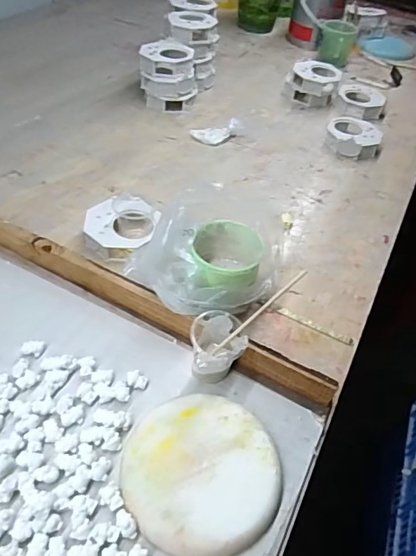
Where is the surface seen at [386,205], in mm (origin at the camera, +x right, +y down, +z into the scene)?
(336, -137, 859)

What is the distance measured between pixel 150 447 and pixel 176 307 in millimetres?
172

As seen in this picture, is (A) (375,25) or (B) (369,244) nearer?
(B) (369,244)

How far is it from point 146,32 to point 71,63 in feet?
0.910

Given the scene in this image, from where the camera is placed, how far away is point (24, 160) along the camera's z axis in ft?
2.792

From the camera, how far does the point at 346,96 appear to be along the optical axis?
3.660ft

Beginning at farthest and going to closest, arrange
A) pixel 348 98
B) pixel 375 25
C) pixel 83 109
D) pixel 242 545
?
pixel 375 25, pixel 348 98, pixel 83 109, pixel 242 545

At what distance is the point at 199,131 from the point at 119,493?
73.2 centimetres

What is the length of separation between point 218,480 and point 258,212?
0.470 metres

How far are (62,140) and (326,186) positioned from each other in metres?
0.531

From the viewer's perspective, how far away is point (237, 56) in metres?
1.267

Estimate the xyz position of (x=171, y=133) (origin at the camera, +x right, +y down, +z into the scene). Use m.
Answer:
(-0.076, -0.303, 0.957)

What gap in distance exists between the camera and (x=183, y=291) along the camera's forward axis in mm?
574

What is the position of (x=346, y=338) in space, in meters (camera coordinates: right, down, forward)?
(0.193, 0.084, 0.635)

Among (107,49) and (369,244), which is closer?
(369,244)

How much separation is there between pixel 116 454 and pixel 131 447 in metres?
0.021

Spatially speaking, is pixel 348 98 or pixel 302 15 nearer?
pixel 348 98

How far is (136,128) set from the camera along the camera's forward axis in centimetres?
95.3

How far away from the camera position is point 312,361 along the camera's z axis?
0.602 meters

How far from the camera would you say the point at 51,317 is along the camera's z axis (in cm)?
59.7

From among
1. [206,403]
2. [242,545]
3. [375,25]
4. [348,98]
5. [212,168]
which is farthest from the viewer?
[375,25]

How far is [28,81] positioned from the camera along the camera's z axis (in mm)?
1080

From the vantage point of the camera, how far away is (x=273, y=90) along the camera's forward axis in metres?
1.145
